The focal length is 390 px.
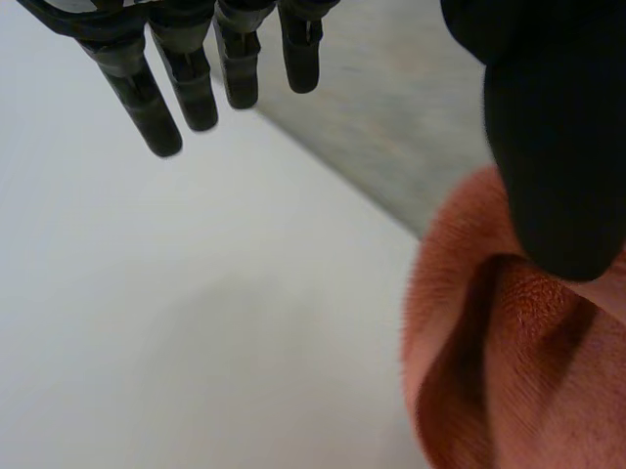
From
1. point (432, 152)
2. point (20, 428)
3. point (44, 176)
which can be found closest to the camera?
point (20, 428)

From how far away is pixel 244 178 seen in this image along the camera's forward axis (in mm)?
489

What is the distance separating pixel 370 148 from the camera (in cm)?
51.2

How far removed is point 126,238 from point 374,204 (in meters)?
0.311

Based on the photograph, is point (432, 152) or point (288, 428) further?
point (432, 152)

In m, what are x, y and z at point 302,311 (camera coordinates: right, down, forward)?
(-0.012, 0.079, 0.414)

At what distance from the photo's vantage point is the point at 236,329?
382 mm

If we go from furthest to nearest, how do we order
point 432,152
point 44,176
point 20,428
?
1. point 432,152
2. point 44,176
3. point 20,428

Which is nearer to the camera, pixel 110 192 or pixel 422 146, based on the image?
pixel 110 192

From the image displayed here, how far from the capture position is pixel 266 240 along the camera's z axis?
447mm

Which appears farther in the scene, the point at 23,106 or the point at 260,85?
the point at 260,85

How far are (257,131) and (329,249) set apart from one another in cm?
20.4

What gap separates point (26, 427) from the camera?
296mm

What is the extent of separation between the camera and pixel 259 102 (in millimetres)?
549

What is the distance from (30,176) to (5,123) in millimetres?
73

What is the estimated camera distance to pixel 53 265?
0.355m

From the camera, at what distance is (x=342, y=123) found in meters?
0.515

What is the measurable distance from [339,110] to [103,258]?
33.6 centimetres

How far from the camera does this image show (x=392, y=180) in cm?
51.4

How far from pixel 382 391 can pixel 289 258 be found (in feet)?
0.569

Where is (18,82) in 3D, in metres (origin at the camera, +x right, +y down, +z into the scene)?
(-0.335, -0.176, 0.431)

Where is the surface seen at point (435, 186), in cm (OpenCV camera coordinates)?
(15.8, -6.7, 49.6)

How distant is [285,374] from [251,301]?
0.082 m
